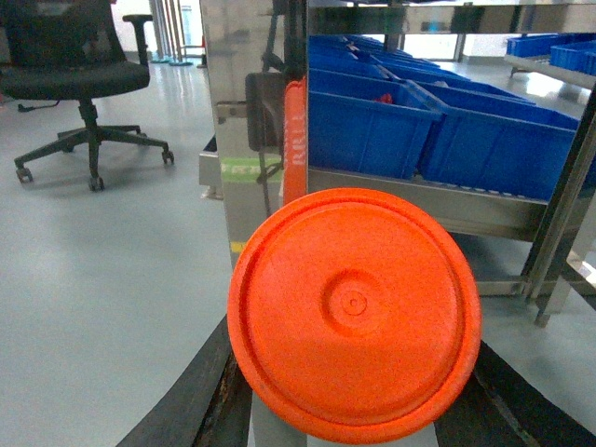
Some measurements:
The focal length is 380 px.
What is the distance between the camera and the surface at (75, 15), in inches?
62.9 in or so.
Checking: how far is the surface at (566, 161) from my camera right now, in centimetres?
It's about 76.4 cm away.
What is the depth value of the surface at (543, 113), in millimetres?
Estimated at 1091 mm.
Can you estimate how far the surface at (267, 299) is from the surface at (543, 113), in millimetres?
I get 1292 mm.
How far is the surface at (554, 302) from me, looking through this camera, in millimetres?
The camera is 844 mm from the surface at (554, 302).
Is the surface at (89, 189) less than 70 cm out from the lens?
no
